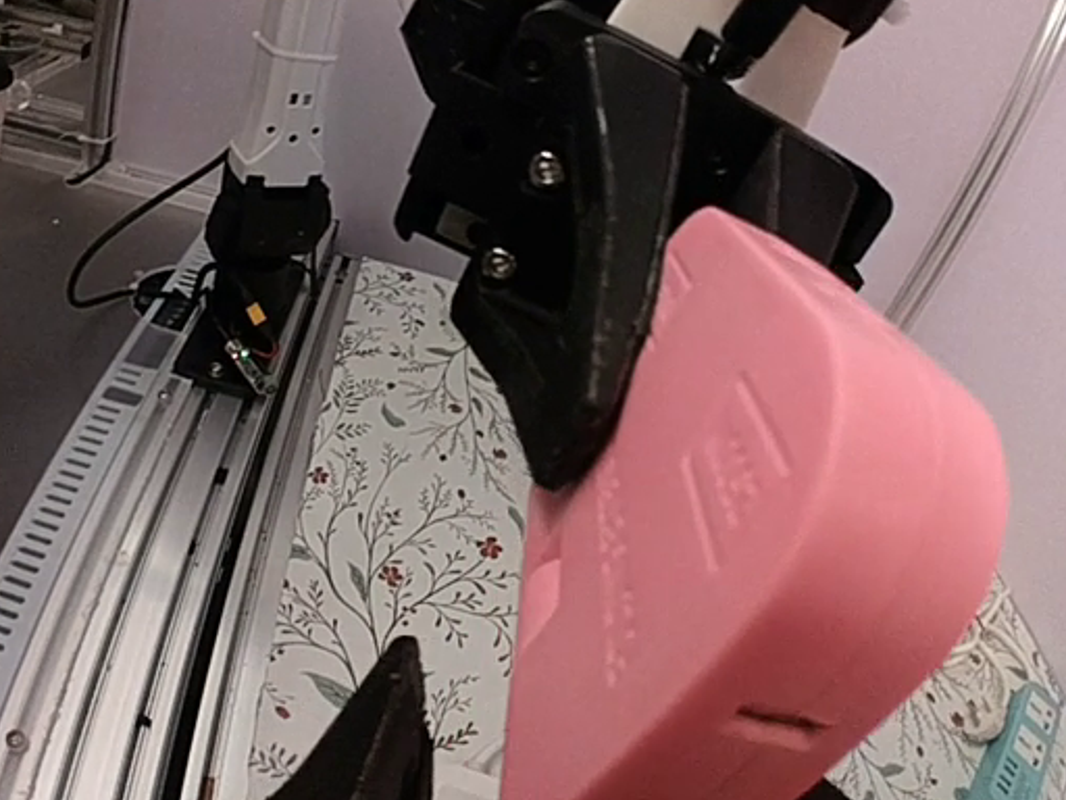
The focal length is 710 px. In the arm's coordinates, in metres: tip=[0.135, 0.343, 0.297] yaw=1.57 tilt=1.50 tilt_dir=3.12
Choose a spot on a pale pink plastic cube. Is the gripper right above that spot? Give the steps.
Pale pink plastic cube: at (773, 553)
Going straight down, the gripper lands at: (546, 664)
Offset right in the image ≈ -0.009 m (as if seen from straight overhead; perspective puts the point's pixel right of the landing spot)
Offset up in the image ≈ -0.032 m (as if seen from straight overhead; perspective puts the point's pixel above the landing spot)
Image right, in the arm's axes = (cos(yaw), sin(yaw)) = (cos(1.57), sin(1.57)) = (0.001, 1.000)
Image up, in the arm's axes = (-sin(yaw), cos(yaw)) = (-1.000, 0.001)
Move = offset right × image right + offset up × image up = -0.009 × (0.001, 1.000) + (-0.032) × (-1.000, 0.001) = (0.032, -0.009) m
New position = tip + move = (0.135, 0.343) + (0.032, -0.009) = (0.167, 0.334) m
Length of the move = √(0.032² + (-0.009)²) = 0.033 m
Lined up (within 0.02 m)? 0.033 ≥ 0.02, so no
